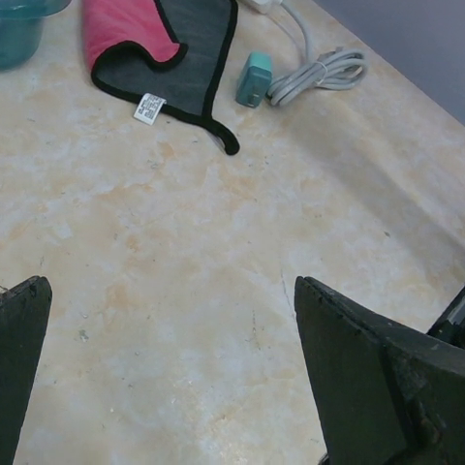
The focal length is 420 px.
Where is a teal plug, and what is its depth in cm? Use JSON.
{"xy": [257, 73], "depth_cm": 44.1}
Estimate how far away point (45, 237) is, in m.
0.321
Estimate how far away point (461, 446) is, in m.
0.064
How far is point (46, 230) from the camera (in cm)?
32.5
